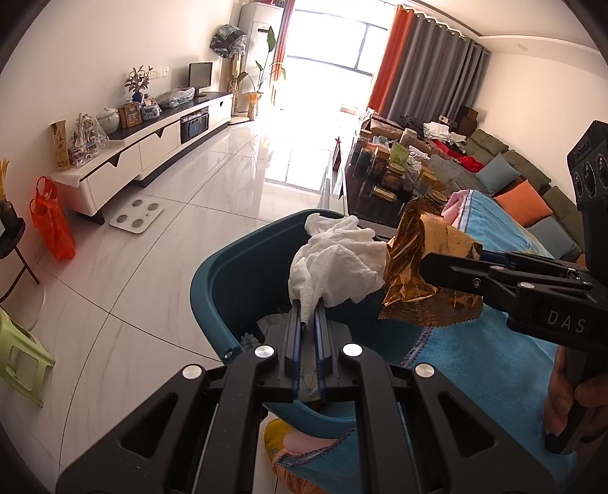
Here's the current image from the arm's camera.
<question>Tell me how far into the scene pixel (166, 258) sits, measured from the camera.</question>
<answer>92.6 cm</answer>
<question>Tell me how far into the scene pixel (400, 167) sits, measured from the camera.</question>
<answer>94.3 cm</answer>
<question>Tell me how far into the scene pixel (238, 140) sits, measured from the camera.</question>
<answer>208.3 cm</answer>
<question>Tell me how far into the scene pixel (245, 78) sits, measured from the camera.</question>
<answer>229.1 cm</answer>
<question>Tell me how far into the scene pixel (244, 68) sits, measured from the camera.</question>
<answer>219.4 cm</answer>
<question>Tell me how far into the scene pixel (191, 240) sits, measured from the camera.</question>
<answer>104.4 cm</answer>
